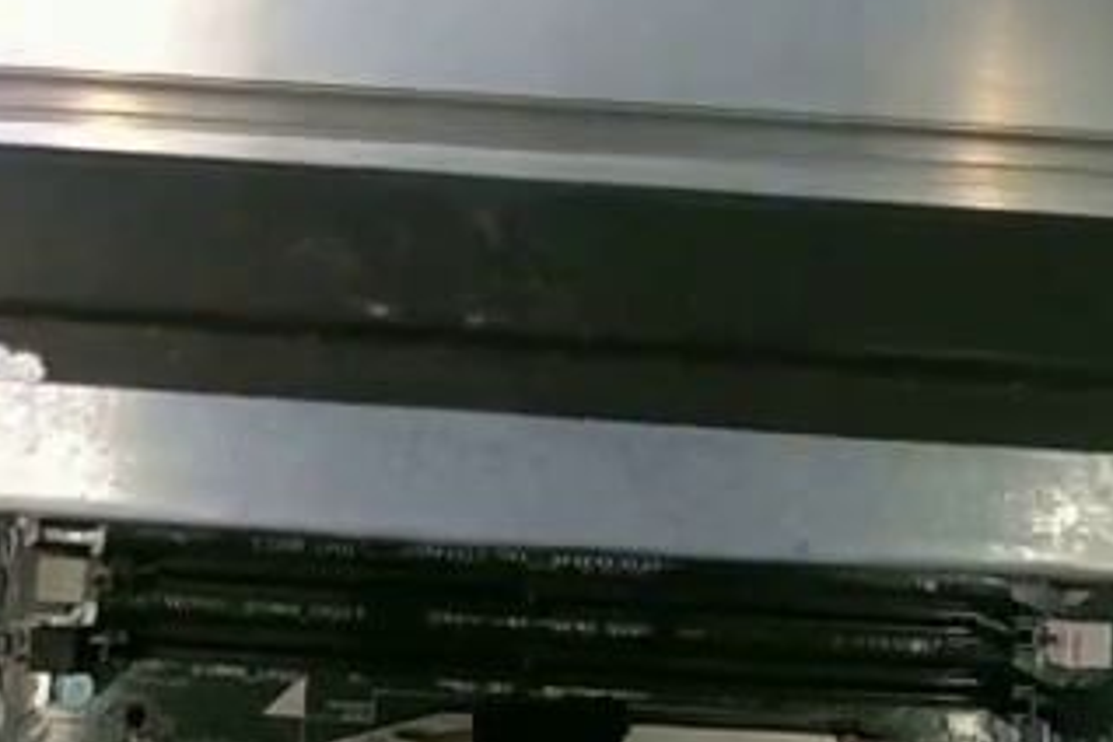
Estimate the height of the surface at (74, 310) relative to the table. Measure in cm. About 17.4 centimetres
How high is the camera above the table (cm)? About 24.5 centimetres
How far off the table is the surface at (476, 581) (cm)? About 2.8 centimetres
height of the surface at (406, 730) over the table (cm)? About 2.8 centimetres
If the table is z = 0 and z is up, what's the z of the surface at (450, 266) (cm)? About 17.5 centimetres
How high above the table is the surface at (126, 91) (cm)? About 0.0 centimetres
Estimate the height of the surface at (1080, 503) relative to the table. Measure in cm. About 17.4 centimetres
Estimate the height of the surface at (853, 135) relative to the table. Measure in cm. About 0.0 centimetres
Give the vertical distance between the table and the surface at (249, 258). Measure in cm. About 17.5 centimetres
